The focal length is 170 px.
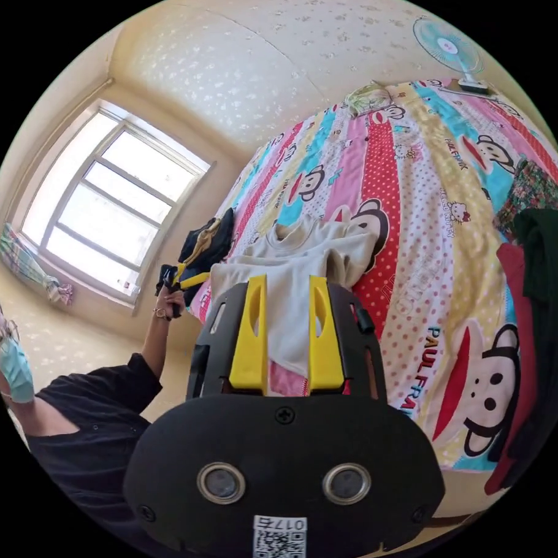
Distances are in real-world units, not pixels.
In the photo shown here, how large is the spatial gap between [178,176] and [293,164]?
1.575 metres

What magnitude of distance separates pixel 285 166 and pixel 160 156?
66.01 inches

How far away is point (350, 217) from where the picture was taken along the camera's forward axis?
15.65 inches

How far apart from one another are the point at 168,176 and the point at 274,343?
6.911ft

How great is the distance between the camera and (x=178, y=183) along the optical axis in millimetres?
1586

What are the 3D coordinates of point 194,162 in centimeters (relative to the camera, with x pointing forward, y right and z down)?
(156.1, -97.0, -132.0)

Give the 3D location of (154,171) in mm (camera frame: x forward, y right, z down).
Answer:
(1384, -1365, -1176)

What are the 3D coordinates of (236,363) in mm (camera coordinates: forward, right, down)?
(65, -18, 35)

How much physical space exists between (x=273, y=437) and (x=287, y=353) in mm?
316

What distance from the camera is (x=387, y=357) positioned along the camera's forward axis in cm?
21.9

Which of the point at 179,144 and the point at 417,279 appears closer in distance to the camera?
the point at 417,279

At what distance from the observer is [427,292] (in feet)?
0.709

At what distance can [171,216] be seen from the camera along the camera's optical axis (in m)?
1.537

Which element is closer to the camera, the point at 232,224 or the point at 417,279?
the point at 417,279

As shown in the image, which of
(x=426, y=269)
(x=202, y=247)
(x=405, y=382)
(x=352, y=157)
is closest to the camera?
(x=405, y=382)

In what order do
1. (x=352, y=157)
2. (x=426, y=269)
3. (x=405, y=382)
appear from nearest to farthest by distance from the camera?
(x=405, y=382)
(x=426, y=269)
(x=352, y=157)

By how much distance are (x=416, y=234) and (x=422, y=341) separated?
0.200 m

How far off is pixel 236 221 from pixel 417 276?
36.02 inches

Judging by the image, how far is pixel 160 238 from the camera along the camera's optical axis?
149.2cm

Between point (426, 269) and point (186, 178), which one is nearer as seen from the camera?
point (426, 269)

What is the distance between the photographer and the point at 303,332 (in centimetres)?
32.5

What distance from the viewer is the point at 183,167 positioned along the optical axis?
1579 mm

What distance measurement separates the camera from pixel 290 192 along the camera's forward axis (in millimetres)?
651
